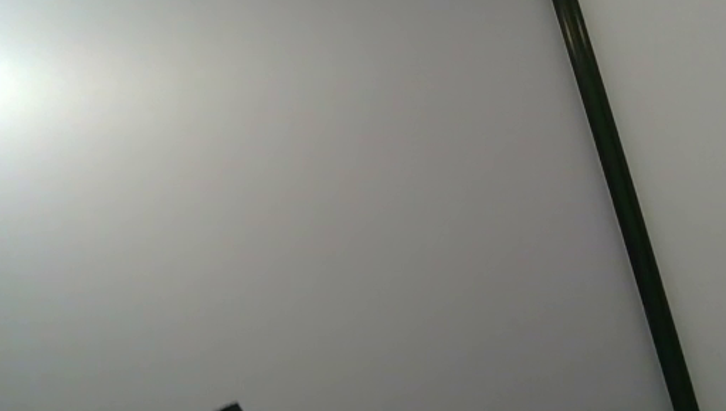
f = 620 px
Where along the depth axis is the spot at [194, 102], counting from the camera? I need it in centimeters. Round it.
It's roughly 80cm from the lens.
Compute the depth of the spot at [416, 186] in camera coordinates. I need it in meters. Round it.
Roughly 0.88m from the viewpoint.
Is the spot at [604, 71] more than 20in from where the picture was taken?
Yes
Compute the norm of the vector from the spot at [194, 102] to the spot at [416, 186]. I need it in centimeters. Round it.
~32cm
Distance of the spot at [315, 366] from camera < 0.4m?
No
